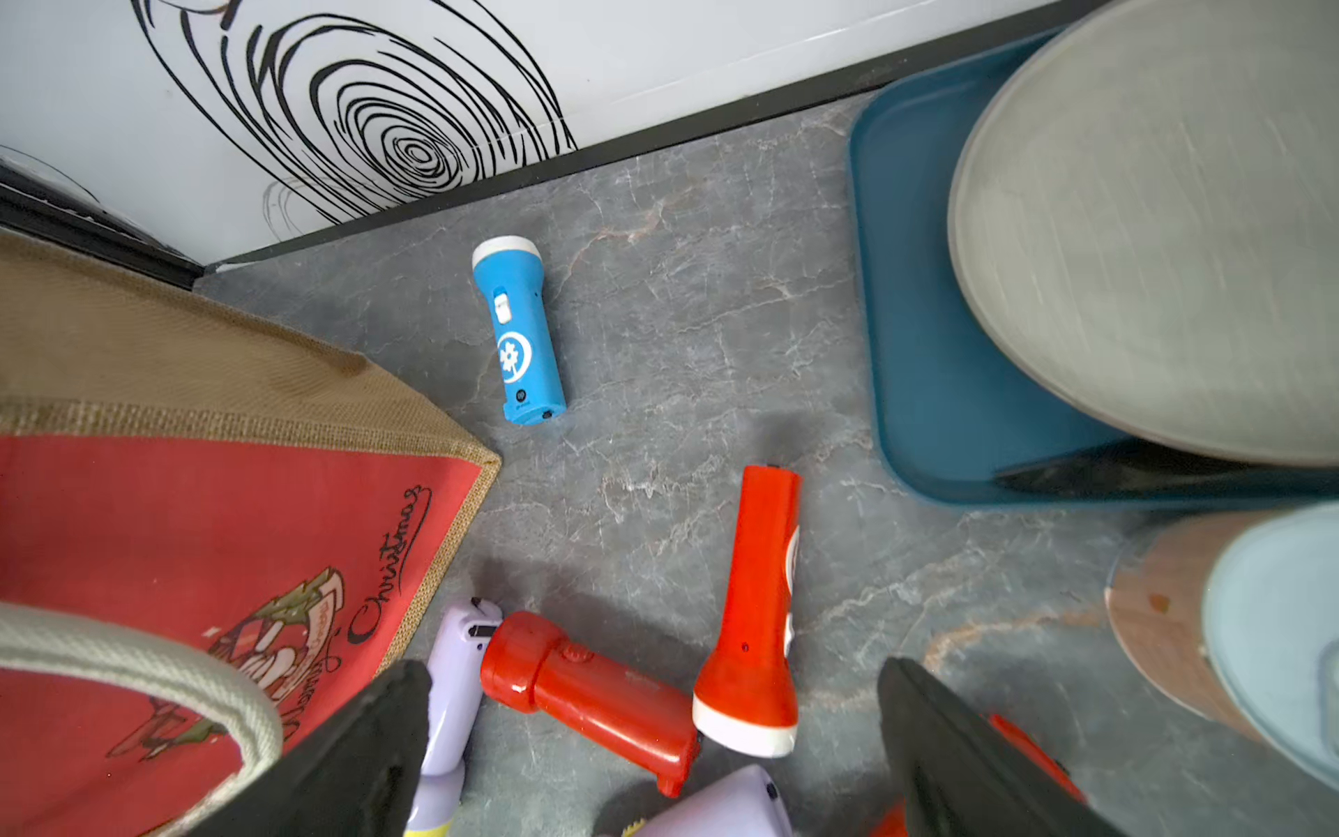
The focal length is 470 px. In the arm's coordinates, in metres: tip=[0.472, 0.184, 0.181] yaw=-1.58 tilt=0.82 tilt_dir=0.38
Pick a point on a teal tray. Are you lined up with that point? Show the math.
Teal tray: pixel (927, 362)
Where the gripper would land if lowered straight down: (766, 616)
Gap right in the picture ≈ 0.083 m
Gap up in the picture ≈ 0.114 m
Picture right, in the arm's axes = (cos(yaw), sin(yaw)) = (cos(-1.58), sin(-1.58)) = (-0.009, -1.000)
Picture up, in the arm's axes = (-sin(yaw), cos(yaw)) = (1.000, -0.009)
Move = gap right × picture right + gap up × picture up = 0.083 × (-0.009, -1.000) + 0.114 × (1.000, -0.009) = (0.113, -0.084) m
Target = tip + move = (0.472, 0.184) + (0.113, -0.084) = (0.585, 0.100) m
Distance to move = √(0.113² + (-0.084)²) = 0.141 m
Lined up (within 0.02 m)? 0.141 ≥ 0.02, so no
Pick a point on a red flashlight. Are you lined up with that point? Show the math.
Red flashlight: pixel (757, 616)
Where the gripper would land if lowered straight down: (766, 616)
Gap right in the picture ≈ -0.004 m
Gap up in the picture ≈ 0.000 m
Picture right, in the arm's axes = (cos(yaw), sin(yaw)) = (cos(-1.58), sin(-1.58)) = (-0.009, -1.000)
Picture up, in the arm's axes = (-sin(yaw), cos(yaw)) = (1.000, -0.009)
Move = gap right × picture right + gap up × picture up = -0.004 × (-0.009, -1.000) + 0.000 × (1.000, -0.009) = (0.000, 0.004) m
Target = tip + move = (0.472, 0.184) + (0.000, 0.004) = (0.472, 0.188) m
Distance to move = √(0.000² + 0.004²) = 0.004 m
Lined up (within 0.02 m)? 0.004 < 0.02, so yes
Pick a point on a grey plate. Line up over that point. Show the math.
Grey plate: pixel (1160, 218)
Where the gripper would land if lowered straight down: (766, 616)
Gap right in the picture ≈ 0.177 m
Gap up in the picture ≈ 0.159 m
Picture right, in the arm's axes = (cos(yaw), sin(yaw)) = (cos(-1.58), sin(-1.58)) = (-0.009, -1.000)
Picture up, in the arm's axes = (-sin(yaw), cos(yaw)) = (1.000, -0.009)
Move = gap right × picture right + gap up × picture up = 0.177 × (-0.009, -1.000) + 0.159 × (1.000, -0.009) = (0.157, -0.178) m
Target = tip + move = (0.472, 0.184) + (0.157, -0.178) = (0.629, 0.006) m
Distance to move = √(0.157² + (-0.178)²) = 0.237 m
Lined up already (within 0.02 m)? 0.237 ≥ 0.02, so no
